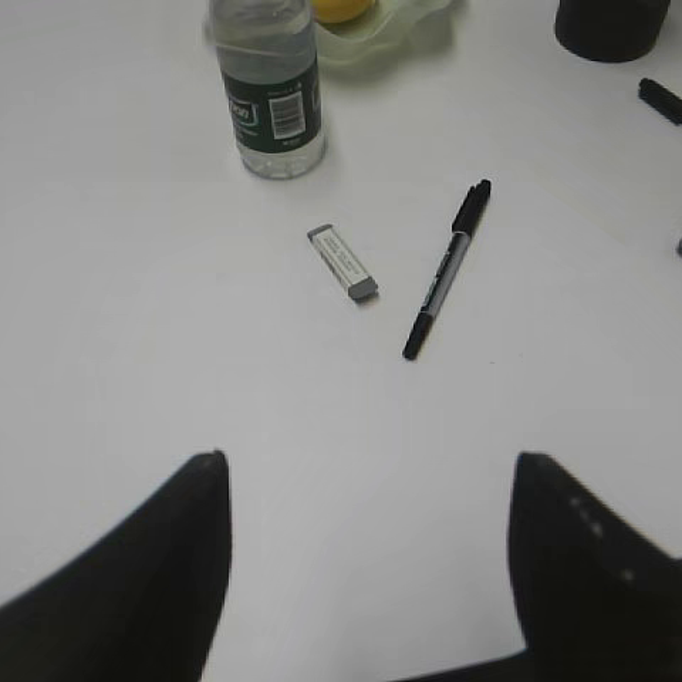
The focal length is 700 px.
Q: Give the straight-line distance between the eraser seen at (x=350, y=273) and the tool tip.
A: About 0.294 meters.
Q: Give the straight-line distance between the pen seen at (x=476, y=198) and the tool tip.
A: About 0.346 meters.
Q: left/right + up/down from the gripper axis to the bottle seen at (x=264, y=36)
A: 0.052 meters left / 0.078 meters up.
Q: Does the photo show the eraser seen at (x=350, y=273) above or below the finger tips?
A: Above.
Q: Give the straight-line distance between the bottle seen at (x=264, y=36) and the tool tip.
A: About 0.325 meters.
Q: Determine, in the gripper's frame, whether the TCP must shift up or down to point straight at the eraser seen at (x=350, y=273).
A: Down.
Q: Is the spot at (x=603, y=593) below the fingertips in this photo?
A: Yes.
